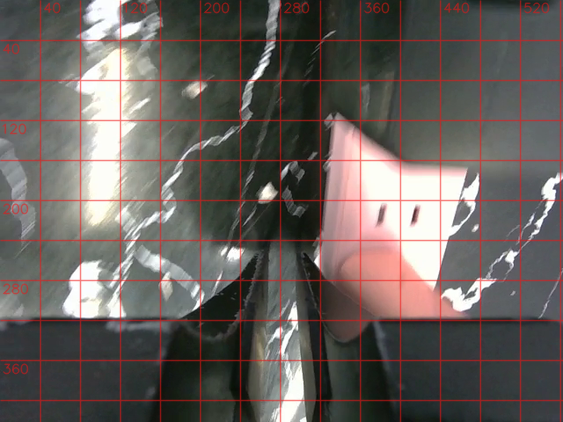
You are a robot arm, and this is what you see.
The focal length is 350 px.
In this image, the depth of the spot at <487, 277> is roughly 17.4 centimeters.
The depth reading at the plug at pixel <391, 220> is 15.1 centimeters.
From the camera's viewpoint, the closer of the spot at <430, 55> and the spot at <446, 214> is the spot at <430, 55>.
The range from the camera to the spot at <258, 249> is 15.6 centimeters.
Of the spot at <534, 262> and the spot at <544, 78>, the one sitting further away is the spot at <534, 262>.
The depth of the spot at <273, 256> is 15.9 centimeters.
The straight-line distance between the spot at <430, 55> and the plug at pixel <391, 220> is 6.7 centimeters.
